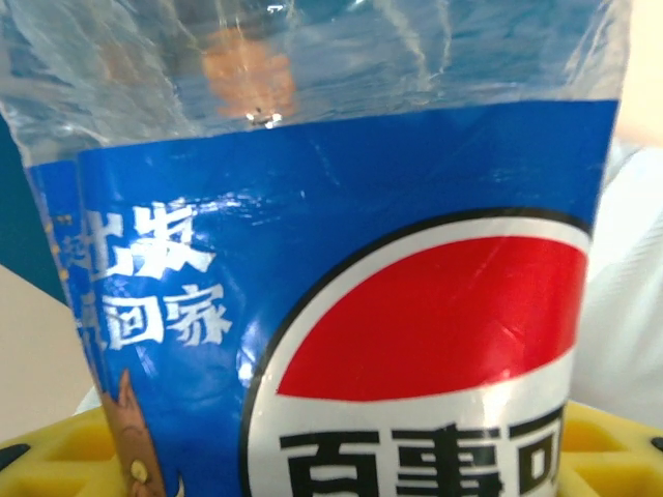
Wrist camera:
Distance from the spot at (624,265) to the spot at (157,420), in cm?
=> The distance is about 18.3 cm.
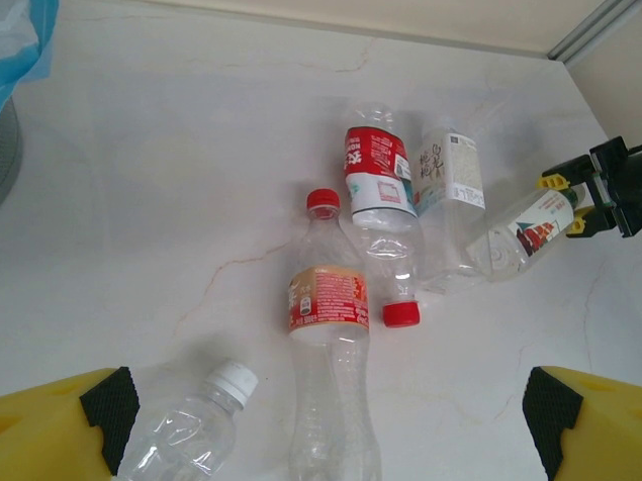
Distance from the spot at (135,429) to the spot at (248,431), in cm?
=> The distance is about 7.6 cm.
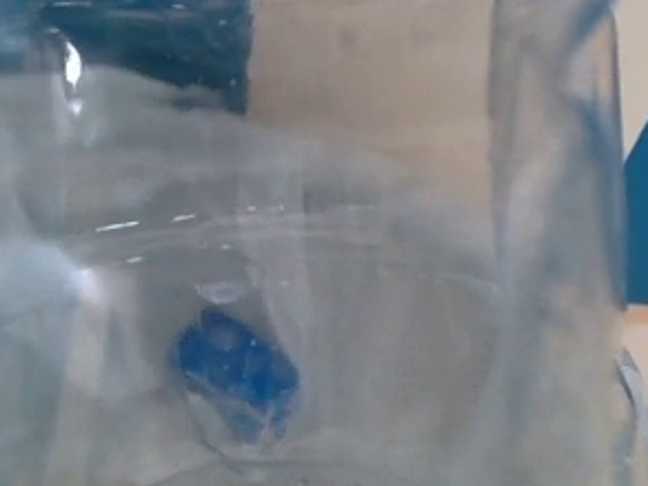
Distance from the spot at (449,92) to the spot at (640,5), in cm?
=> The distance is about 5.6 cm.
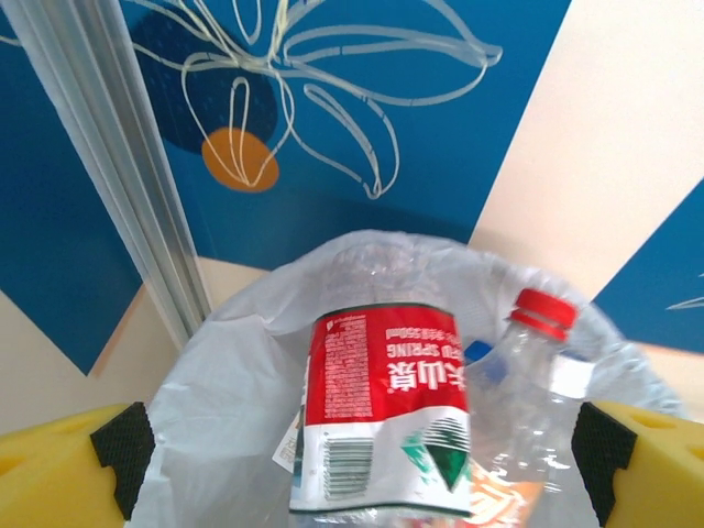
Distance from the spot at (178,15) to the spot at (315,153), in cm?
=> The distance is about 11.8 cm.
